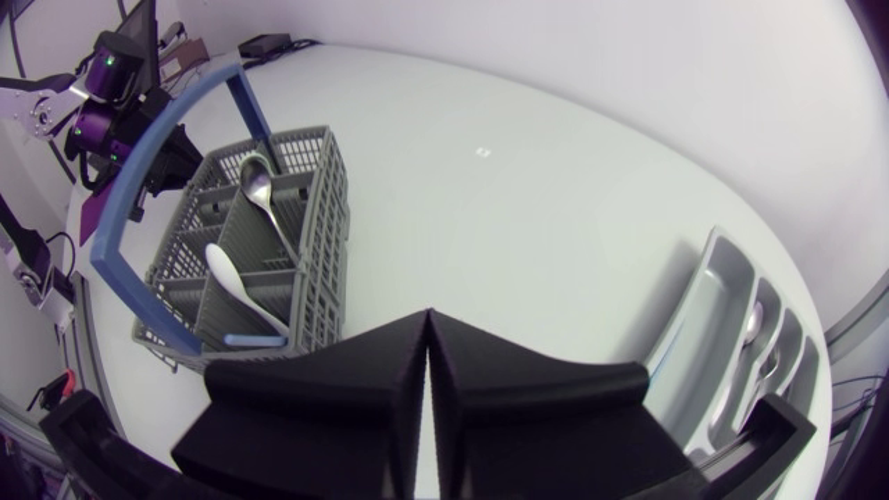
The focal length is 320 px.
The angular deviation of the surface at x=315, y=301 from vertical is 3 deg.
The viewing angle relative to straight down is 36 deg.
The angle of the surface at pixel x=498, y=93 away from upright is 90 deg.
